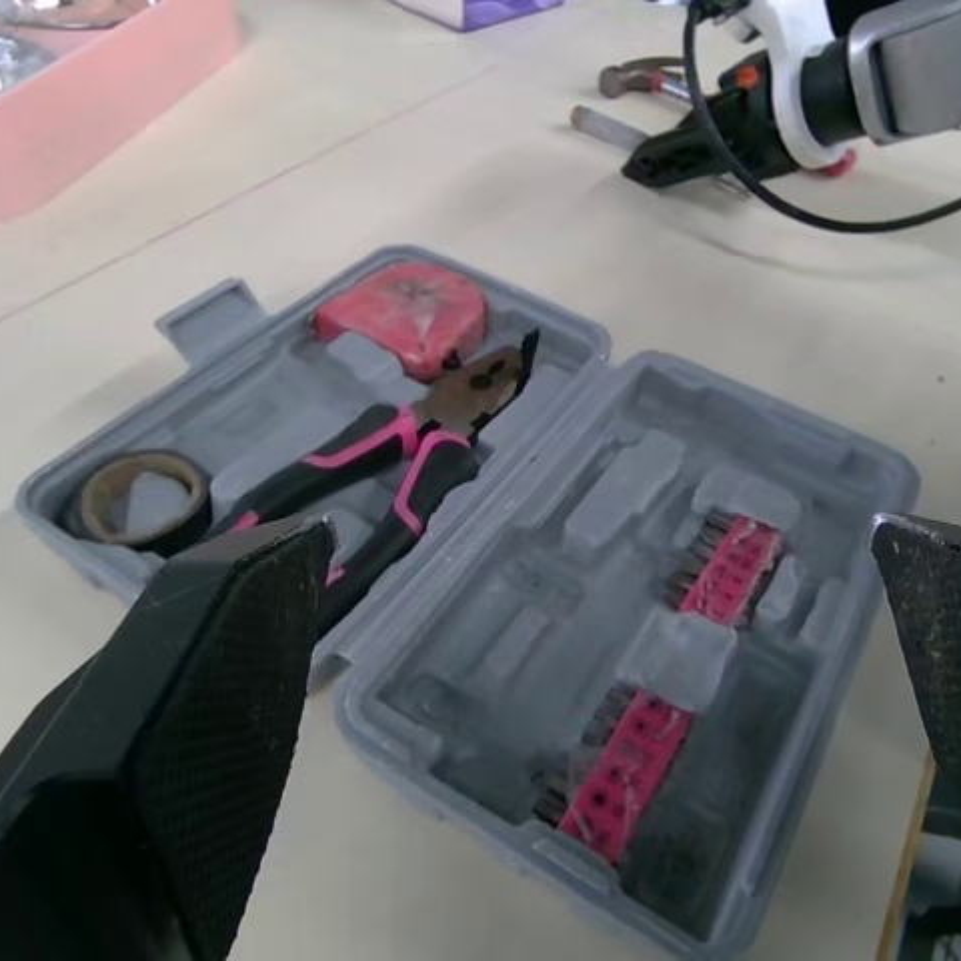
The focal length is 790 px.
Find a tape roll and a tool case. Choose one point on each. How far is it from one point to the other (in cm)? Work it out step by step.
Tape roll: at (87, 519), depth ≈ 25.3 cm
Tool case: at (475, 661), depth ≈ 23.2 cm
Offset across the image ≈ 13.4 cm
Depth offset = 25.3 - 23.2 = 2.1 cm
Straight-line distance = sqrt(offset across the image^2 + depth offset^2) = sqrt(13.4^2 + 2.1^2) = 13.6 cm
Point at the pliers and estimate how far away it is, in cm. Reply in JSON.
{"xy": [431, 431], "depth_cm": 28.8}
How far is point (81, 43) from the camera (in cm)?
46.9
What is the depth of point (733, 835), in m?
0.200
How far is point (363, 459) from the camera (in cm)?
27.4
